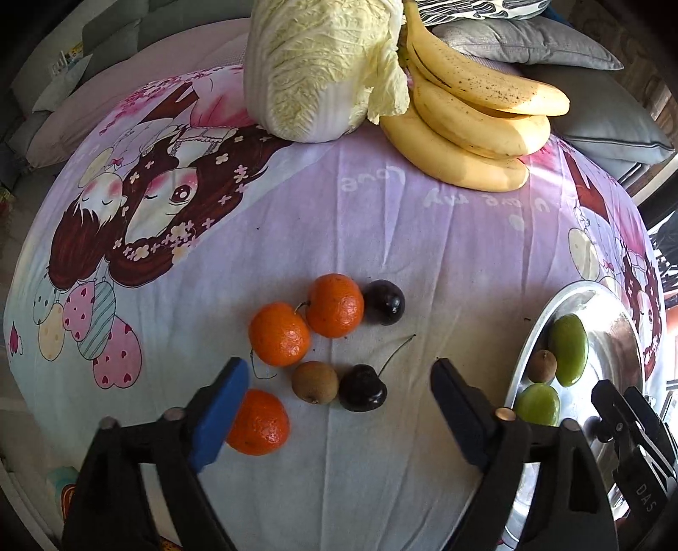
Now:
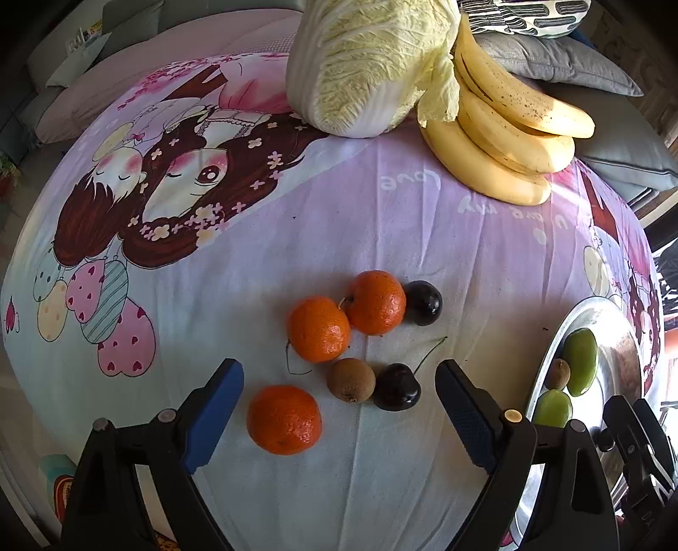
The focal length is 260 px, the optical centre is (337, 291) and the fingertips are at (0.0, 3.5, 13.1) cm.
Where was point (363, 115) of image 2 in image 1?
[318, 120]
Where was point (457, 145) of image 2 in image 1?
[418, 137]
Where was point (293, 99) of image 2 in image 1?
[252, 112]
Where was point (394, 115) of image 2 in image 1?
[350, 115]
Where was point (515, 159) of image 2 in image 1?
[481, 144]
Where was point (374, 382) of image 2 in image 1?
[337, 383]
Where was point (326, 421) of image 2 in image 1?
[295, 422]
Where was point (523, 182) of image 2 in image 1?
[494, 167]
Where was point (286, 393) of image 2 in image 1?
[250, 396]
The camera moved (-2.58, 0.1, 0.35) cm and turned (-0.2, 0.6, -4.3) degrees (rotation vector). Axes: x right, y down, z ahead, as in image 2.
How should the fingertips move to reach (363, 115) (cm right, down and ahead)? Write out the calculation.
Same point in image 1: (318, 120)
Lens distortion: too large to triangulate
Depth ≈ 16.1 cm
Right of the camera ≈ 1.9 cm
Down from the camera ≈ -13.1 cm
From the fingertips = (right, down, depth) − fingertips = (1.9, -13.1, 16.1) − (0.0, 3.5, 13.1) = (1.9, -16.6, 3.0) cm
Between the fingers? no
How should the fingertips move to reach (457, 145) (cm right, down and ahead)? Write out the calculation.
Same point in image 1: (418, 137)
Lens distortion: too large to triangulate
Depth ≈ 17.1 cm
Right of the camera ≈ 9.8 cm
Down from the camera ≈ -11.9 cm
From the fingertips = (right, down, depth) − fingertips = (9.8, -11.9, 17.1) − (0.0, 3.5, 13.1) = (9.8, -15.4, 4.0) cm
Between the fingers? no
